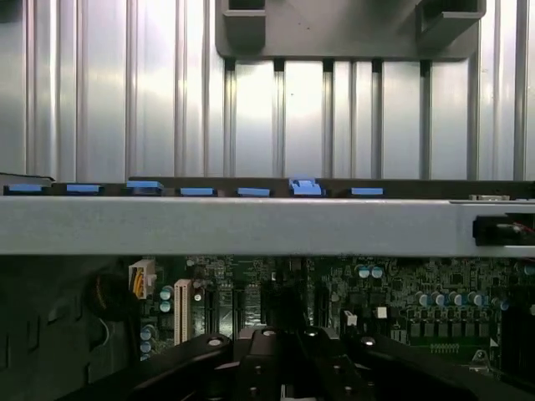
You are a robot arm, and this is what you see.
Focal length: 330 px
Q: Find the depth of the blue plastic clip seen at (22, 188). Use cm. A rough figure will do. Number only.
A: 12
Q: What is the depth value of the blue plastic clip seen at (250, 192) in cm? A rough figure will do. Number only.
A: 12
